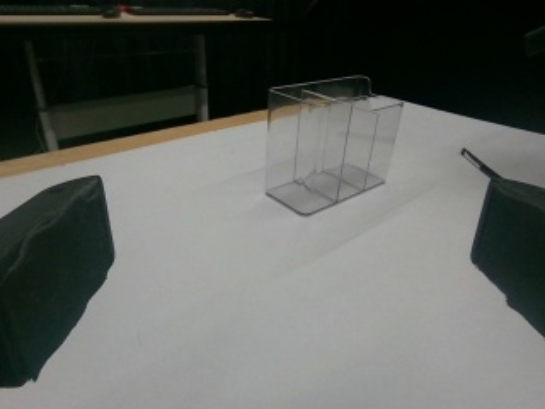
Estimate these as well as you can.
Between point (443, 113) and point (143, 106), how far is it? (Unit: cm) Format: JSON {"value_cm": 144.7}
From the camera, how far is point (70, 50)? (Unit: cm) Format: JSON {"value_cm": 151.5}
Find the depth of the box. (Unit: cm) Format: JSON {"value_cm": 31.7}
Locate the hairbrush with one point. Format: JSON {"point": null}
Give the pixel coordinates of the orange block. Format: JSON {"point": null}
